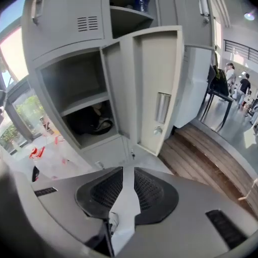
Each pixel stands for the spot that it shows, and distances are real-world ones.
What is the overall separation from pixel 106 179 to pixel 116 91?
1.032ft

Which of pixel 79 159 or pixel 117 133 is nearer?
pixel 117 133

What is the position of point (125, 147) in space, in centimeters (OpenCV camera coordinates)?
(-2.9, 14.3, 56.4)

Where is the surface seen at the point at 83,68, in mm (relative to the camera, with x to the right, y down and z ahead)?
(-354, -469, 446)

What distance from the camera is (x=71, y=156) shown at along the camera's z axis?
1.837 ft

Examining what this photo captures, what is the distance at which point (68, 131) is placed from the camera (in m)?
0.317

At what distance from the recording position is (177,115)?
2.286 feet

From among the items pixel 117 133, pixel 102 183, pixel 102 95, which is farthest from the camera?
pixel 117 133

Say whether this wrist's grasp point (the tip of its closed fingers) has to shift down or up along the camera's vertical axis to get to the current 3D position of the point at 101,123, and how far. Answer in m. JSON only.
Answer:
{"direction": "up", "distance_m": 0.090}

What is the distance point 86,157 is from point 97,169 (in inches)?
7.67

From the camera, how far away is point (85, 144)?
15.99 inches

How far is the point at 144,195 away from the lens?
0.079 meters

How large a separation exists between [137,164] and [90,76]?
0.948 m

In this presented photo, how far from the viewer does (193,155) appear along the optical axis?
2.231ft

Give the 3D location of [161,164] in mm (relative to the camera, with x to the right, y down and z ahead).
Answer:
(353, 393, 745)

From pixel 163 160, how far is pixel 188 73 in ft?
2.777

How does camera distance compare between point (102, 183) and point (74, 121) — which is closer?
point (102, 183)

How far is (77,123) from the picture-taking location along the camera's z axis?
16.36 inches

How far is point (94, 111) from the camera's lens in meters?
0.498

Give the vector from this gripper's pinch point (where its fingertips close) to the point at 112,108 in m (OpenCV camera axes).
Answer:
(-0.074, -0.153, 0.245)

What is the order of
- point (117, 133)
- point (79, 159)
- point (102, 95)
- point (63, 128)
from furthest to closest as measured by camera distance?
point (79, 159)
point (117, 133)
point (102, 95)
point (63, 128)

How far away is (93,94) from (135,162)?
74.2 centimetres

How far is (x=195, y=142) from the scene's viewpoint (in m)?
0.704

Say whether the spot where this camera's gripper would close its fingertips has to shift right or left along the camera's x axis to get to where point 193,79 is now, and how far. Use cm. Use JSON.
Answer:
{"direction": "right", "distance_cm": 52.6}

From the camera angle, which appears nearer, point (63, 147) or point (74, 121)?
point (74, 121)

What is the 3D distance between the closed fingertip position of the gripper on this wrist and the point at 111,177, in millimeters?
31

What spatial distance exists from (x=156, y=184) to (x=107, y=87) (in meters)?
0.336
